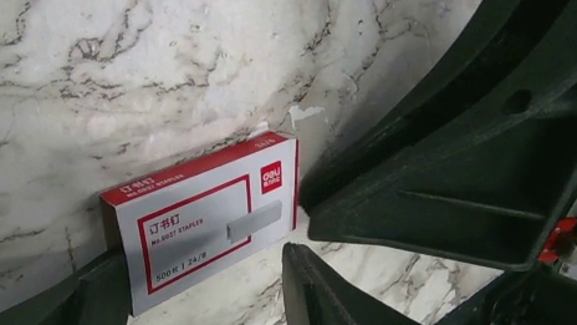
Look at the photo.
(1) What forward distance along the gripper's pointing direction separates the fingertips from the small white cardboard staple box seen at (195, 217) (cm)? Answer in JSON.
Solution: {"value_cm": 1.0}
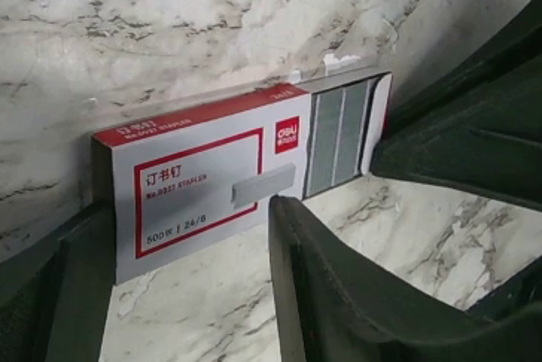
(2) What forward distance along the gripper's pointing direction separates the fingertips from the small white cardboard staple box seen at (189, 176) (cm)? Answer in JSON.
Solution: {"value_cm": 0.8}
